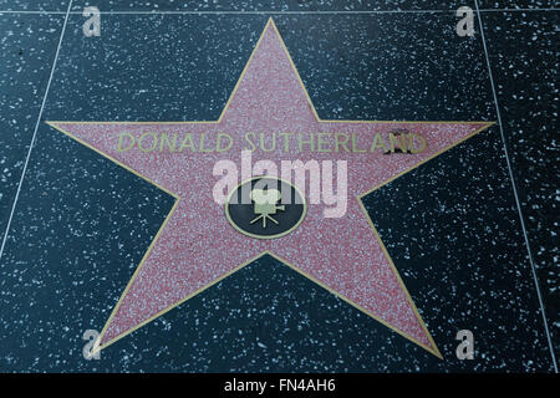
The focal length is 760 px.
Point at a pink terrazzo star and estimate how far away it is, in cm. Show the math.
Pixel: (304, 248)
Opposite edges: (54, 124), (483, 128)
Apparent size = √((483 - 54)² + (128 - 124)²) = 429 px
Physical size ≈ 83.0 cm
Distance from the camera = focal length · physical size / apparent size = 760 · 83.0 / 429 = 147.0 cm
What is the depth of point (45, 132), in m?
1.590
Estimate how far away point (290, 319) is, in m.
1.386
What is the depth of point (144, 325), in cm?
137.7
